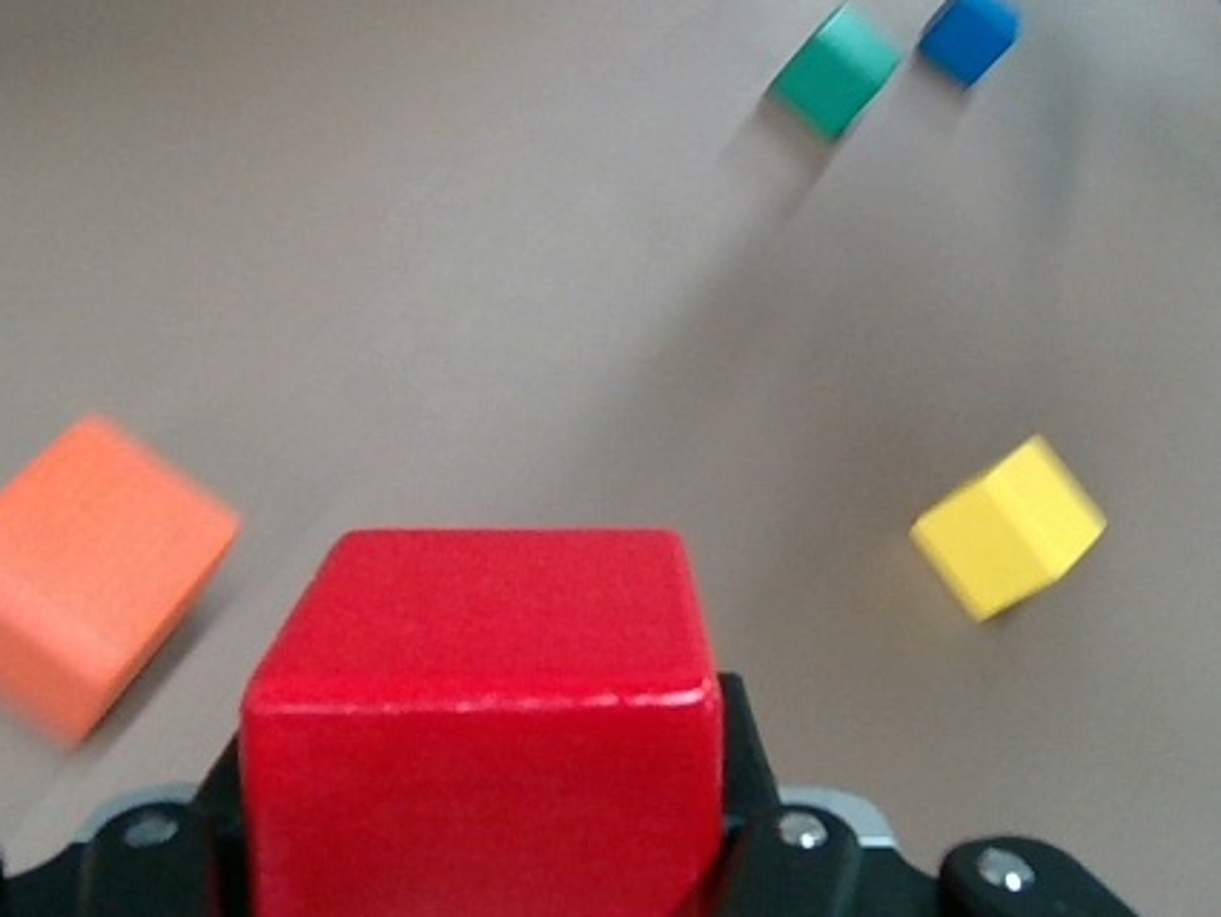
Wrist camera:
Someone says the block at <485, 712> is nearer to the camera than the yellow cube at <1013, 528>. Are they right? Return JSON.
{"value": "yes"}
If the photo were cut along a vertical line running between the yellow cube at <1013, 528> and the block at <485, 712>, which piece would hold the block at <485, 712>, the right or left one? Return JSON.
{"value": "left"}
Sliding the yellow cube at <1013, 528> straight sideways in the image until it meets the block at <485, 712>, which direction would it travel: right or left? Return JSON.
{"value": "left"}
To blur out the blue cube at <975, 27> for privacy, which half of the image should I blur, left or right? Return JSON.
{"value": "right"}
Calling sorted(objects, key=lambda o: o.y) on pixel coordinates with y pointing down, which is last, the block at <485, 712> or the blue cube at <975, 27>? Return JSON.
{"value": "the block"}
